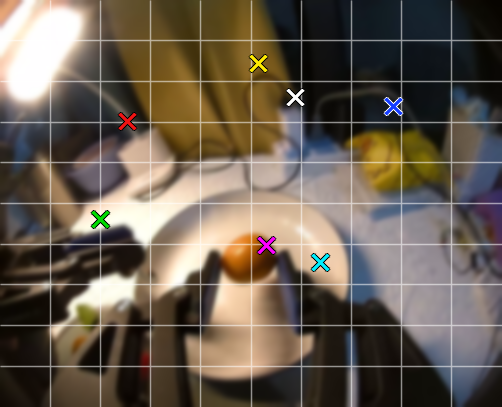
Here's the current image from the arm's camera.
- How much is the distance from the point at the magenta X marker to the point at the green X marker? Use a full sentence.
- The straight-line distance between the point at the magenta X marker and the point at the green X marker is 300 millimetres.
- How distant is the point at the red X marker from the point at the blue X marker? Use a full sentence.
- The vector from the point at the blue X marker to the point at the red X marker has a length of 522 millimetres.
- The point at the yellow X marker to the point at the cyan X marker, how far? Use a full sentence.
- A straight line from the point at the yellow X marker to the point at the cyan X marker would be 243 millimetres long.
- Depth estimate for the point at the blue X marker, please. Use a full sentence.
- The estimated depth of the point at the blue X marker from the camera is 283 millimetres.
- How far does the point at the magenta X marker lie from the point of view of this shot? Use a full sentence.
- Relative to the camera, the point at the magenta X marker sits at a depth of 117 millimetres.
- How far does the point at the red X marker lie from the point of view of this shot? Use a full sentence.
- Seen from the camera, the point at the red X marker lies at a depth of 266 millimetres.
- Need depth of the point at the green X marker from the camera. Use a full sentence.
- The point at the green X marker sits 258 millimetres from the camera.
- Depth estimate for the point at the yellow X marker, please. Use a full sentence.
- By my estimate, the point at the yellow X marker is 203 millimetres from the camera.
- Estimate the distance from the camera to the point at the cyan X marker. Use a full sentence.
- The point at the cyan X marker lies at roughly 143 millimetres from the camera.
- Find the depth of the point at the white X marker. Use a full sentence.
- The distance from the camera to the point at the white X marker comes out to 247 millimetres.
